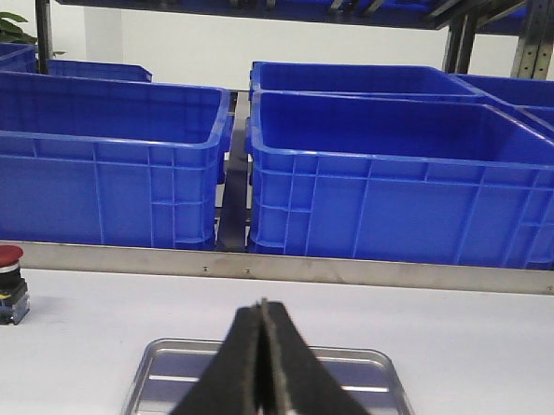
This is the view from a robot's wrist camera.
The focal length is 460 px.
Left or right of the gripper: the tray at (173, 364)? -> left
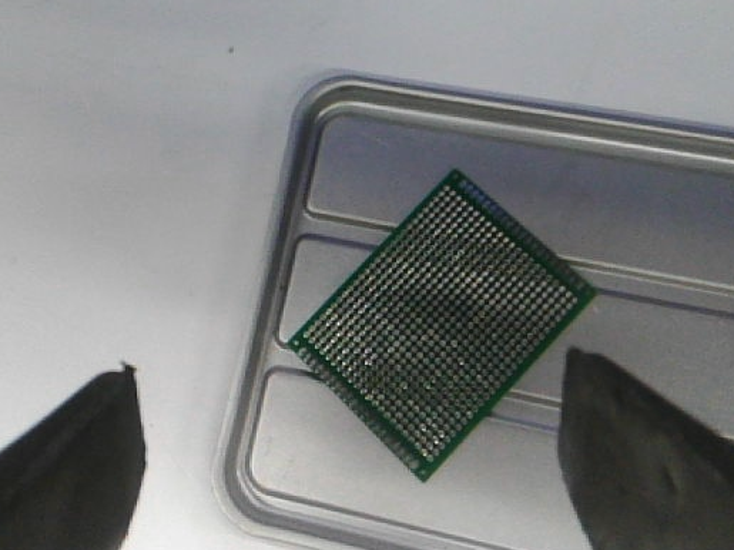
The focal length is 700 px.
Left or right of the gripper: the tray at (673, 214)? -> right
